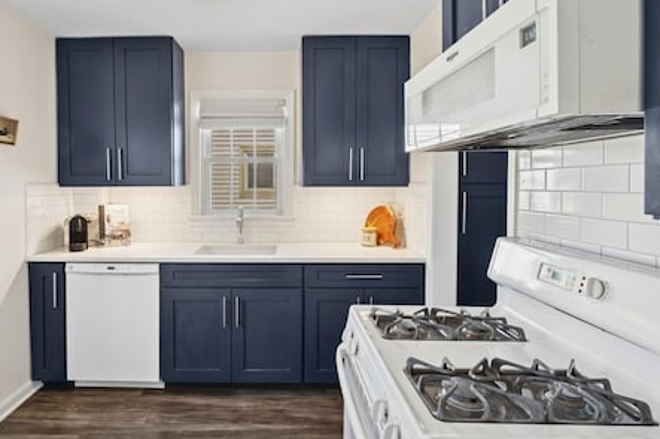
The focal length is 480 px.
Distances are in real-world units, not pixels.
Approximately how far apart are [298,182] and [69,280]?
1.74 m

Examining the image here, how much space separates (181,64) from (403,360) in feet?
9.51

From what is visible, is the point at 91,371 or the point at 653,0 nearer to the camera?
the point at 653,0

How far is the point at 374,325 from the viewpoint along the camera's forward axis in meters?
1.58

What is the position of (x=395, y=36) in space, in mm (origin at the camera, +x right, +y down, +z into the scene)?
(440, -1260, 3289)

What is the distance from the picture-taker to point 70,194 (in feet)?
11.1

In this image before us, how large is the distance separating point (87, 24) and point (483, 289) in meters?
2.95

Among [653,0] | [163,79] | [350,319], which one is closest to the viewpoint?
[653,0]

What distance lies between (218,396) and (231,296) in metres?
0.62

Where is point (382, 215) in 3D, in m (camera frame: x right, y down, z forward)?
(0.37, -0.04, 3.60)

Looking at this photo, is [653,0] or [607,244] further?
[607,244]

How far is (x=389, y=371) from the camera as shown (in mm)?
1164

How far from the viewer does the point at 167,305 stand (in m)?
3.02

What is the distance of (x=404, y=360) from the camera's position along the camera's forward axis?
127 centimetres

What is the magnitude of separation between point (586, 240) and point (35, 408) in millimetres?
2998

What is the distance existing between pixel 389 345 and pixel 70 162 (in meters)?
2.77

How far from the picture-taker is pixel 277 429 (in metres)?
2.67

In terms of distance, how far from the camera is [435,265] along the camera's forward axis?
2978 millimetres

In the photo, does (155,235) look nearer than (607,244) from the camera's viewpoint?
No

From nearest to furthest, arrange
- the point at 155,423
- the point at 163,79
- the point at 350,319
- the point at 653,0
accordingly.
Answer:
the point at 653,0
the point at 350,319
the point at 155,423
the point at 163,79

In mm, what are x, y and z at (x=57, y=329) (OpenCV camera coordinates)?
(-1755, 709, 2967)

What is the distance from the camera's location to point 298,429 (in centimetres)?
268

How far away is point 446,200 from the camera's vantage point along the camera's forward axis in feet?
9.57
